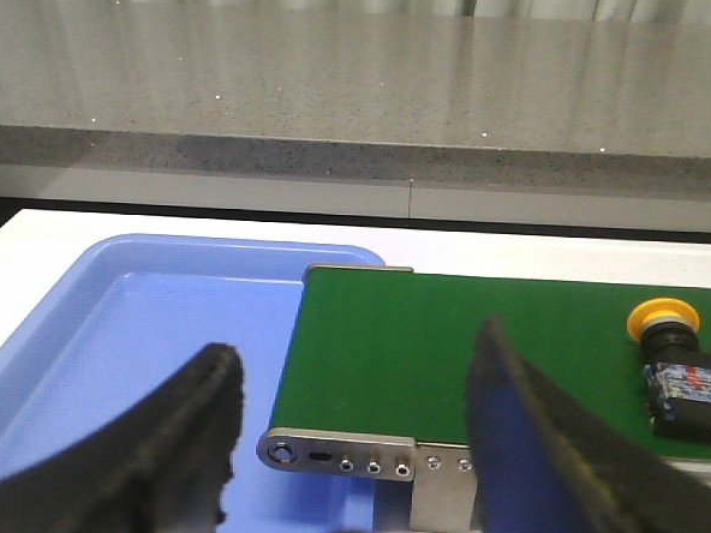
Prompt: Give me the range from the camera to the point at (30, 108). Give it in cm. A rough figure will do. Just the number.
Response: 63

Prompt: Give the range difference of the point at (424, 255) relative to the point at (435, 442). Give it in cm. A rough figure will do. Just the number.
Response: 27

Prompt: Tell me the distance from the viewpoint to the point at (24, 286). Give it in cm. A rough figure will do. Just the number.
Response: 53

